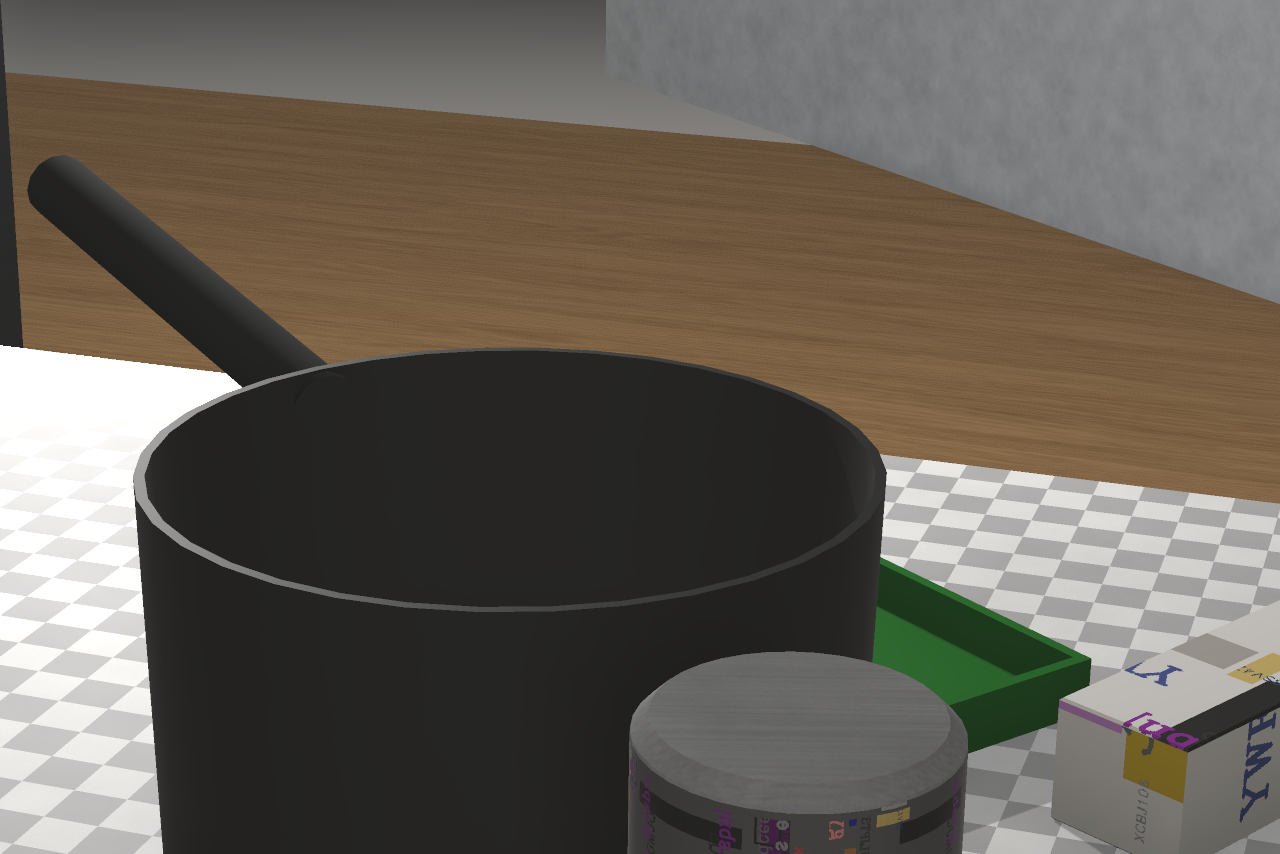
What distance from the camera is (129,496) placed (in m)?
1.011

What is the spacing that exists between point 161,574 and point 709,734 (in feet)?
0.558

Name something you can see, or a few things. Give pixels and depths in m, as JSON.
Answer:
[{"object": "pot", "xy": [459, 523], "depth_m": 0.827}]

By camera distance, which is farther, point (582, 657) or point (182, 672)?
point (182, 672)

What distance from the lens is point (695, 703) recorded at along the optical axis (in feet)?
1.948

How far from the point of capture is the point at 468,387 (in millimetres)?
814

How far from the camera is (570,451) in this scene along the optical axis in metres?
0.821

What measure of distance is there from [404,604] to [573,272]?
404.1cm

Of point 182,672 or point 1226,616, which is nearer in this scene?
point 182,672

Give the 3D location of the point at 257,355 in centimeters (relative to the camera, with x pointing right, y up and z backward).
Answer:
(-11.4, 2.1, -80.5)

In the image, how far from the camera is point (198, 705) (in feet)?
2.217

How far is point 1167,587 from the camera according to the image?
0.942 metres

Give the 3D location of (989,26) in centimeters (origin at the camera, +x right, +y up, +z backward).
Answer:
(65.3, 74.8, -503.5)

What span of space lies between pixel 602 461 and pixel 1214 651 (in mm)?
191

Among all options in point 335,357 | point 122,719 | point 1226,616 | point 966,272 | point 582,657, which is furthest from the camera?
point 966,272

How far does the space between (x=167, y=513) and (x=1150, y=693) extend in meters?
0.282

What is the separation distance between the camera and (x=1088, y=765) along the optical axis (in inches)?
30.06

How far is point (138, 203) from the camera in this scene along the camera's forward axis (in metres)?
5.050
